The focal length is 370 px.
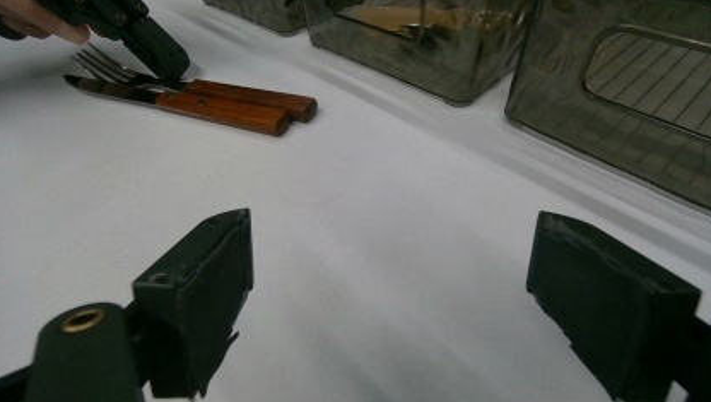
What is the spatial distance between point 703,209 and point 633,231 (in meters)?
0.034

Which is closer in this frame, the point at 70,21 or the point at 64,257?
the point at 64,257

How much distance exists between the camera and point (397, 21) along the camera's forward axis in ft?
0.720

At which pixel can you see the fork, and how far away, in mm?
(106,64), 300 mm

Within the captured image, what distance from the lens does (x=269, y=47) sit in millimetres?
303

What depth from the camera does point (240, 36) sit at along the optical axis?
0.322 m

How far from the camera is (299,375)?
0.419 feet

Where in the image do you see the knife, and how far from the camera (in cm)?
(175, 103), 24.3 cm

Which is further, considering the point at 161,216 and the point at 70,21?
the point at 70,21

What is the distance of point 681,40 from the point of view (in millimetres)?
134

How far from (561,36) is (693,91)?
0.113 metres

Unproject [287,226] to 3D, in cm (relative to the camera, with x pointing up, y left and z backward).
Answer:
(-1.2, 3.1, -17.3)

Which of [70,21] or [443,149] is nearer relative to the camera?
[443,149]

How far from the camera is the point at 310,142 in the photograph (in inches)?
8.40

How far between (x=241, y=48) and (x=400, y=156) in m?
0.190

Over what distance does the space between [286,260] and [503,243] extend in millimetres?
93

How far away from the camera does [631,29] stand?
0.467ft

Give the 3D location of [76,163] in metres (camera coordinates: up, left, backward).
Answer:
(0.023, 0.168, -0.220)

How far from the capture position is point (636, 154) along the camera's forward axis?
0.166 m
